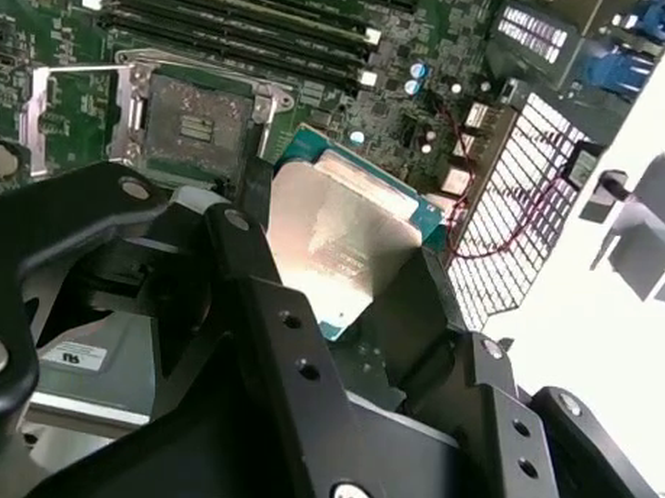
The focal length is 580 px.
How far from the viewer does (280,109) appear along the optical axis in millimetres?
332

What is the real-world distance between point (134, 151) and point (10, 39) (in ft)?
0.291

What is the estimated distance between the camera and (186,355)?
0.098 m

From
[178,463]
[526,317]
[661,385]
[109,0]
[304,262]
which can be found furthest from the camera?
[661,385]

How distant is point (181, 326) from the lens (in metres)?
0.105

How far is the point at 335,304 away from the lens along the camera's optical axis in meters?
0.159

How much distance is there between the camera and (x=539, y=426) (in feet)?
0.322

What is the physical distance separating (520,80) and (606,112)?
90mm

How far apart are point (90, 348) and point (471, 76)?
25.3 cm

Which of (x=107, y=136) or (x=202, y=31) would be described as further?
(x=107, y=136)

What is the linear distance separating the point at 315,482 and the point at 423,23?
11.65 inches

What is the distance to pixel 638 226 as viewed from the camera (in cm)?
39.5

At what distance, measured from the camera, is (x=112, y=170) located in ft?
0.340

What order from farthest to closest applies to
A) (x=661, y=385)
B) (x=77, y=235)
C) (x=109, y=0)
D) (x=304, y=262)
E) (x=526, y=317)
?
(x=661, y=385) > (x=109, y=0) > (x=526, y=317) > (x=304, y=262) > (x=77, y=235)

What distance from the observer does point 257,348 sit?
0.078 metres

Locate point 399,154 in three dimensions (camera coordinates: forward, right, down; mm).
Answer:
(349, 39, -56)

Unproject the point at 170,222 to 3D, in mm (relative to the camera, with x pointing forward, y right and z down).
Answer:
(108, -31, -5)

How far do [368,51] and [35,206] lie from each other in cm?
25.0

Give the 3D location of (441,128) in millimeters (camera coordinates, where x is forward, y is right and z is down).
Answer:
(340, 62, -70)

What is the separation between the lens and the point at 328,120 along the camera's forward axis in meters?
0.331

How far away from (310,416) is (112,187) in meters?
0.056

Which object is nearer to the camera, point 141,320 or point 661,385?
point 141,320

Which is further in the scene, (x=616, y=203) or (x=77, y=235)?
(x=616, y=203)
